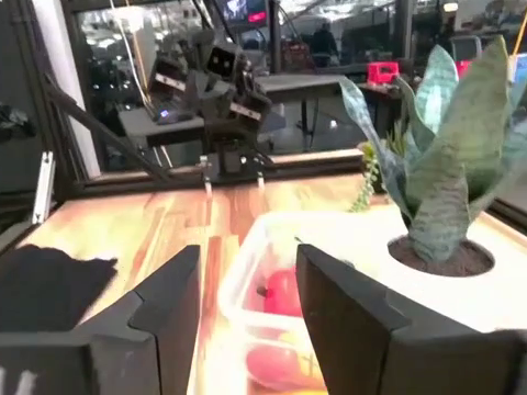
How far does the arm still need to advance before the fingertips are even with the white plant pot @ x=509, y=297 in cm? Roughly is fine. 20 centimetres
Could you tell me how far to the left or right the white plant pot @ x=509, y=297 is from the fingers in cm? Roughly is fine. 27 centimetres to the right
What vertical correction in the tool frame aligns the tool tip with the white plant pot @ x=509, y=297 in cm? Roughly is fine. 16 centimetres down
